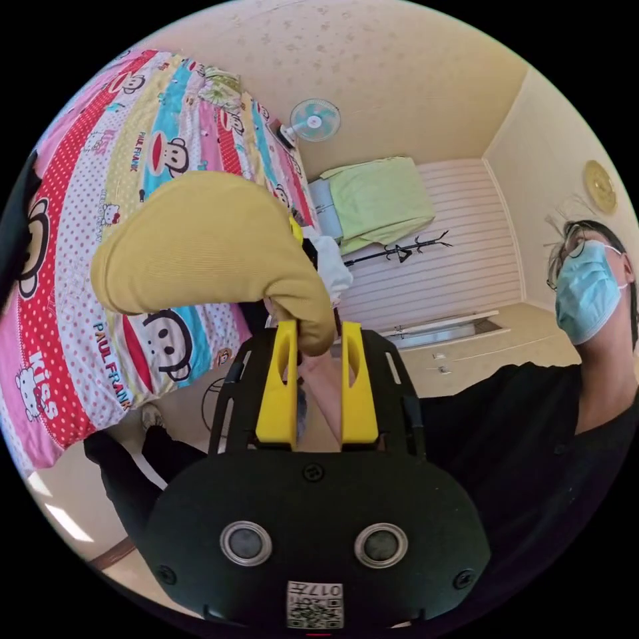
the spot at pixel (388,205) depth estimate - 164.0 centimeters
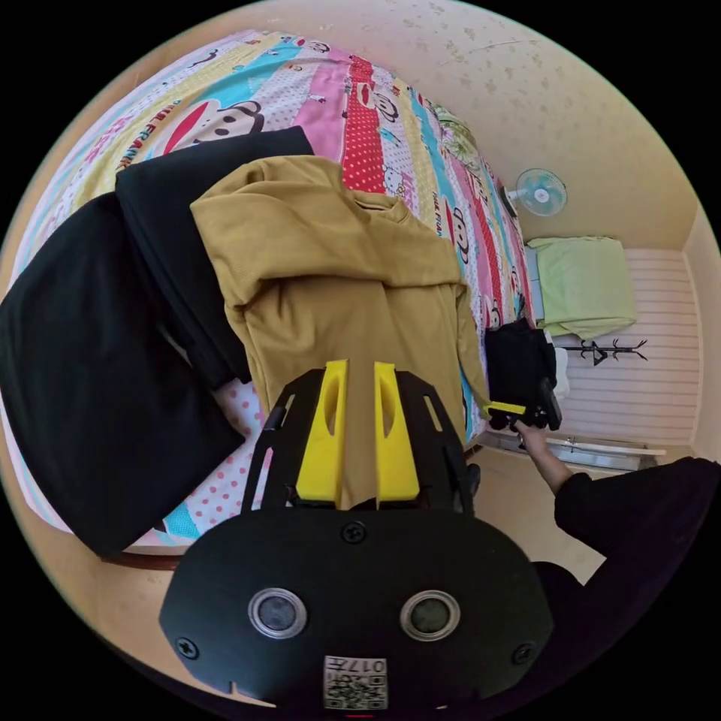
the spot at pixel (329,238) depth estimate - 18.7 centimeters
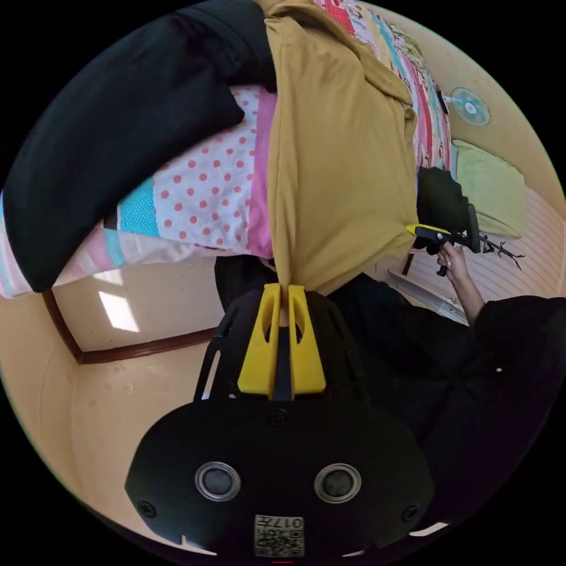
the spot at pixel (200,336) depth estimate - 86.9 centimeters
